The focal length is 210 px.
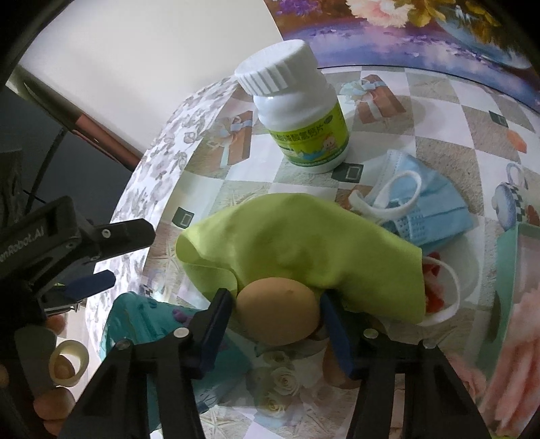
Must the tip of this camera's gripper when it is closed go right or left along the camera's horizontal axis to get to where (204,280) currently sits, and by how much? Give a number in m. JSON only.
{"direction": "left", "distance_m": 0.045}

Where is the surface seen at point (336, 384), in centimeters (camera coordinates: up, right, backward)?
(-9.5, 4.1, -10.5)

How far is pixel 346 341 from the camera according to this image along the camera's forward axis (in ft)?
0.233

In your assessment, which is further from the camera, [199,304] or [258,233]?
[199,304]

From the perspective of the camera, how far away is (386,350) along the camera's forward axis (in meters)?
0.061

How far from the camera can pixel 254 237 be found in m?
0.120

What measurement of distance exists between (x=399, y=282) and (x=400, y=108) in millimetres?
180

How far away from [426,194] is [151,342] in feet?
0.474

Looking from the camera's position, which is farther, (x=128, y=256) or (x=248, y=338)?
(x=128, y=256)

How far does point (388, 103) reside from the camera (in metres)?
0.155

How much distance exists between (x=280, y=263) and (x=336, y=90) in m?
0.218

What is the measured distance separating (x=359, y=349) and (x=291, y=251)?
0.208ft

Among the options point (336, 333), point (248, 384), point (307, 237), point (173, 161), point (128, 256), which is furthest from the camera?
point (173, 161)

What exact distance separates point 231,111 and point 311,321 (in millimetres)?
272

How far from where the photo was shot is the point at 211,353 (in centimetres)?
7.2

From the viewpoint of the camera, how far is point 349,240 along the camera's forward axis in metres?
0.090

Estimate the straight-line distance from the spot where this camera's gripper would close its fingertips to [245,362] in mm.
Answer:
59

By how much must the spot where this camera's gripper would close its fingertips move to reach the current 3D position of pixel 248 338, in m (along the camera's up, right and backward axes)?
(-0.040, -0.021, -0.015)

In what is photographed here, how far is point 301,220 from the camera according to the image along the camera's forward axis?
0.109 meters

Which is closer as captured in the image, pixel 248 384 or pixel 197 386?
pixel 197 386

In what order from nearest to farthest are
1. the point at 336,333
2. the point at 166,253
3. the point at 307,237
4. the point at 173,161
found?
the point at 336,333
the point at 307,237
the point at 166,253
the point at 173,161

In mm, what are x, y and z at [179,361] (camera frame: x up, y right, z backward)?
(-43, -33, -57)

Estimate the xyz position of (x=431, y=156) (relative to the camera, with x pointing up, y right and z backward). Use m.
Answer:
(0.065, 0.127, -0.122)

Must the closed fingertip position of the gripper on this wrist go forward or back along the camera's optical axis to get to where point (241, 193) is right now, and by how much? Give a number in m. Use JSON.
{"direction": "forward", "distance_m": 0.068}

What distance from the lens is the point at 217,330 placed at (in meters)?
0.085

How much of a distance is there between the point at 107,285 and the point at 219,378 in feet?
0.469

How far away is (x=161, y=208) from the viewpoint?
0.874ft
